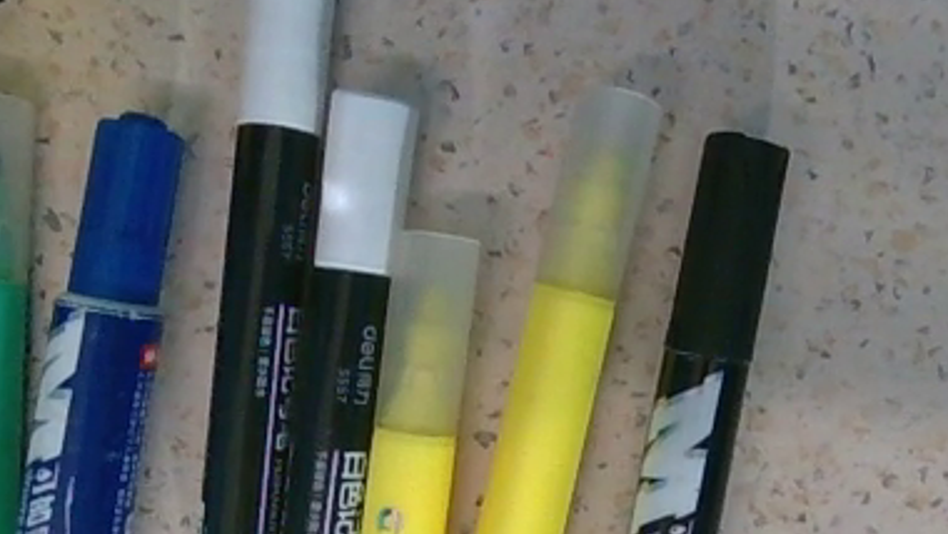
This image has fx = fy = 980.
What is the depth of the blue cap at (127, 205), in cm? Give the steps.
Physical size ≈ 3.4 cm
Edge pixels: (112, 301), (143, 116)
Size in the image = √((143 - 112)² + (301 - 116)²) = 188 px
Distance from the camera = focal length · physical size / size in the image = 980 · 3.4 / 188 = 17.7 cm
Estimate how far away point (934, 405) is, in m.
0.17
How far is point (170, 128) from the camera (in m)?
0.19
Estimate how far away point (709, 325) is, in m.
0.16
